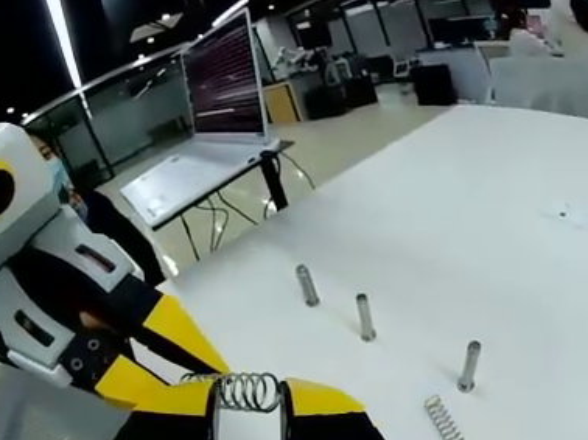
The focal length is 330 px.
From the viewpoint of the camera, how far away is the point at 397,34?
4787mm

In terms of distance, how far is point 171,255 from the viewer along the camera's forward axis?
2471mm

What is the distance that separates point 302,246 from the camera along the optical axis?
1.742ft

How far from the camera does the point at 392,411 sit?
0.245 metres

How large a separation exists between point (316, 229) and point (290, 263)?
0.319ft

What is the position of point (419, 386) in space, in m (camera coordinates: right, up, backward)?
(0.120, -0.147, -0.259)

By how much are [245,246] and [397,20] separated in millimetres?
5678

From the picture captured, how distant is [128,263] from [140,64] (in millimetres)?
6179

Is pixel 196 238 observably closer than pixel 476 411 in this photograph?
No

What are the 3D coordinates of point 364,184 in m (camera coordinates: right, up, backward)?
(0.147, 0.074, -0.671)

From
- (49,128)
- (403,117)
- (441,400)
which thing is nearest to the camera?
(441,400)

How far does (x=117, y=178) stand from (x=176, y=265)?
11.783ft

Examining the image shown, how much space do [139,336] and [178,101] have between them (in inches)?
240.83

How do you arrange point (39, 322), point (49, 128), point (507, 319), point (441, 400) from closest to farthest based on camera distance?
point (39, 322) < point (441, 400) < point (507, 319) < point (49, 128)

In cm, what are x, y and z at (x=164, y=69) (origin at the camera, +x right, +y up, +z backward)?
(-224.6, 279.6, -520.8)

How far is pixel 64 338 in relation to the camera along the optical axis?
111 millimetres

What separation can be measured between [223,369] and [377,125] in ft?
13.578

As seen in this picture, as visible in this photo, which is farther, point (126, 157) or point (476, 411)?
point (126, 157)

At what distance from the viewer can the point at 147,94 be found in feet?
17.101

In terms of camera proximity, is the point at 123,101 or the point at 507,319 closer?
the point at 507,319

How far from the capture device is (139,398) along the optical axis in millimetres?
107

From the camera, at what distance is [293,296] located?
429 mm

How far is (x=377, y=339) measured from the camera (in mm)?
325
